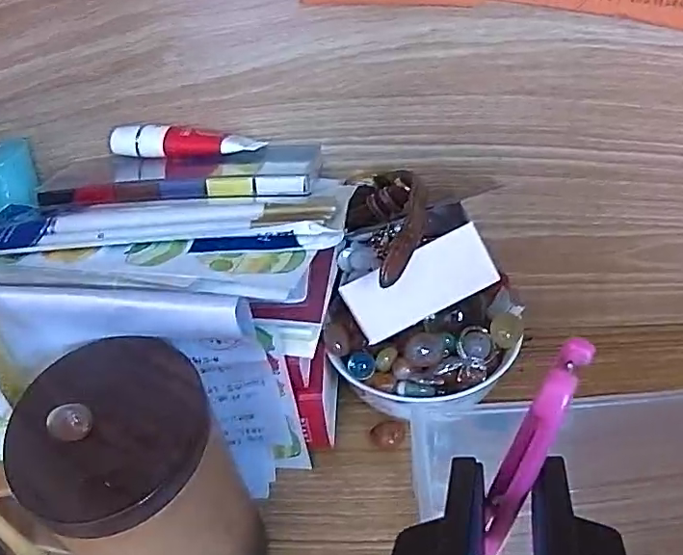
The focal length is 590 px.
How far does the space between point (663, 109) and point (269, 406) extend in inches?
10.45

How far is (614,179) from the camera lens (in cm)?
31.7

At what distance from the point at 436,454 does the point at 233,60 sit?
8.69 inches

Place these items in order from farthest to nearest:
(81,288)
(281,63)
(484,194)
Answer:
1. (484,194)
2. (281,63)
3. (81,288)

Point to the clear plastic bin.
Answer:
(657,406)

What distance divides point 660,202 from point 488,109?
0.125 metres

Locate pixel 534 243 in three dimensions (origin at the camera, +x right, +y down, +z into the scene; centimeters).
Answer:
(11.7, -2.2, 34.7)

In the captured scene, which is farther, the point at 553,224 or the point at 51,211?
the point at 553,224

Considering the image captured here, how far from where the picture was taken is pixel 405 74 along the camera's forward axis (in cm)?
29.5

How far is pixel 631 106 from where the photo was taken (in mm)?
289

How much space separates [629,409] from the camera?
23.9 cm

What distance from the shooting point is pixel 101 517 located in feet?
0.583

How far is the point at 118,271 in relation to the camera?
0.732 ft

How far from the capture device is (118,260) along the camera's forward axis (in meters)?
0.231

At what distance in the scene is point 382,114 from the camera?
0.310m

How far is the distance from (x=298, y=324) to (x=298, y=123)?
0.124m

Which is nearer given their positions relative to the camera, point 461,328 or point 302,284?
point 302,284

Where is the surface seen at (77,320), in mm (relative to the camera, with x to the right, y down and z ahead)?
(-110, 15, 225)

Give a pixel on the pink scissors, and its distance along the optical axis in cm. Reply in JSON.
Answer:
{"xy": [537, 429], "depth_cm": 11.0}

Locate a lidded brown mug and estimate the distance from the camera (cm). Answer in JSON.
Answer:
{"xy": [127, 477], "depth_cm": 18.8}
